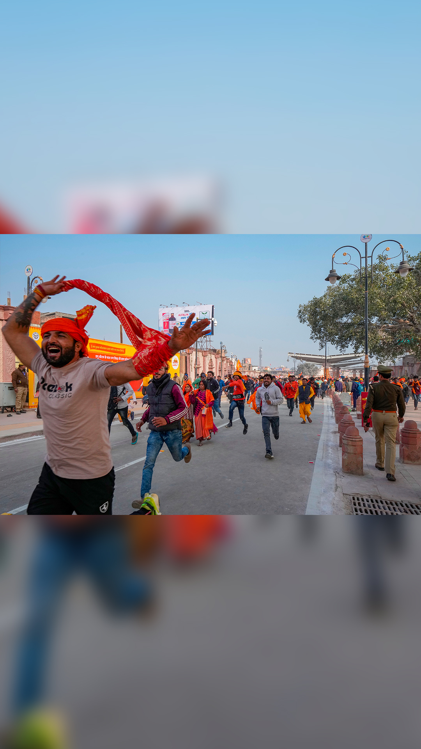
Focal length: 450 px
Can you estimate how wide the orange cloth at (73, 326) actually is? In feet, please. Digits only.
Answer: 0.9
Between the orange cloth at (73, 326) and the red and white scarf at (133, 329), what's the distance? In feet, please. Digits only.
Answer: 1.3
